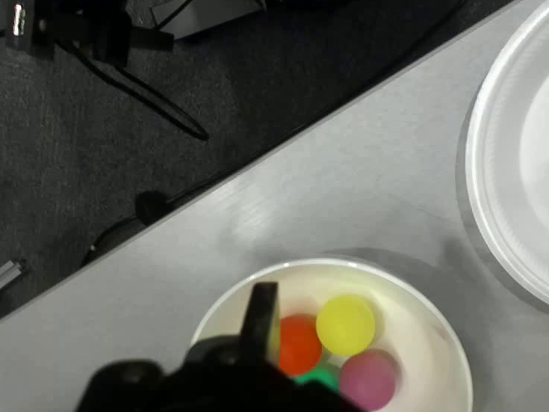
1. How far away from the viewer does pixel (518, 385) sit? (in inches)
15.0
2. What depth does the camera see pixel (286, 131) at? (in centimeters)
115.7
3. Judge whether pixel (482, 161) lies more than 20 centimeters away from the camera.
yes
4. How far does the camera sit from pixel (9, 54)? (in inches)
48.3
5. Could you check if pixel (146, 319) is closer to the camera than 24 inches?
yes
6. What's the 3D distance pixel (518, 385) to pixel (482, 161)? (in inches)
6.7
